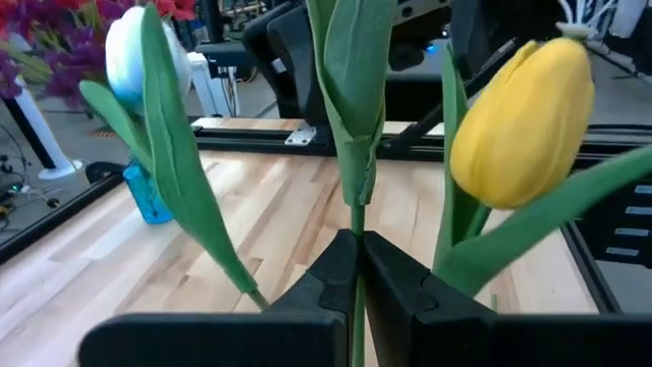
The image puts the point at (123, 126) at a depth of 13.1 centimetres.
The image puts the point at (386, 204) at a depth of 49.7 centimetres.
The image puts the point at (569, 32) at a depth of 17.0 centimetres.
